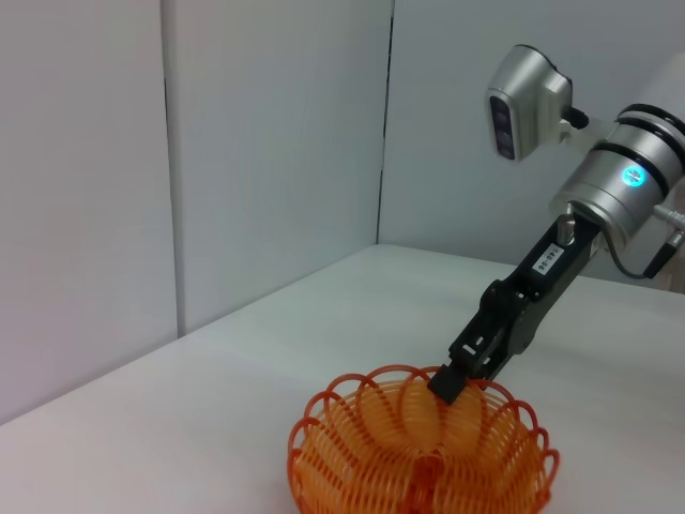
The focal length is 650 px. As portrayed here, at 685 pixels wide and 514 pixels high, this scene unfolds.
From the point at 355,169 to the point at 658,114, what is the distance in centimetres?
45.2

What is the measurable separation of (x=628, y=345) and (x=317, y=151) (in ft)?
1.21

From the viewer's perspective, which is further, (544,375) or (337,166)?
(337,166)

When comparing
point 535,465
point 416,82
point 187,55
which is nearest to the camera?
point 535,465

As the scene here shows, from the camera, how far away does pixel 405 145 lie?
86.2cm

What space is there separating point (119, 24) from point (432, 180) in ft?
1.62

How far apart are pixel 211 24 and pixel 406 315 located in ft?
1.06

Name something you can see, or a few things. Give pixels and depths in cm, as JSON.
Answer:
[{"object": "basket", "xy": [420, 450], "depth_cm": 38.7}]

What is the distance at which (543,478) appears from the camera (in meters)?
0.34

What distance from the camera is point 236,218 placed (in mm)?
615

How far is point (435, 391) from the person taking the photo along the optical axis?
40.2 centimetres

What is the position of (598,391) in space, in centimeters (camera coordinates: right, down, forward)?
(20.5, 10.2, 51.1)

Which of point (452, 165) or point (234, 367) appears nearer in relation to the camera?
point (234, 367)

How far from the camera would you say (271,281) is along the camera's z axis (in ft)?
2.26

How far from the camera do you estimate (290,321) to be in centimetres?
62.5

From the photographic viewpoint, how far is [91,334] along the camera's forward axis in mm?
487

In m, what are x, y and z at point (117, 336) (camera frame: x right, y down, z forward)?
(-0.170, 0.060, 0.510)

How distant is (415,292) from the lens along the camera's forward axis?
0.72 metres
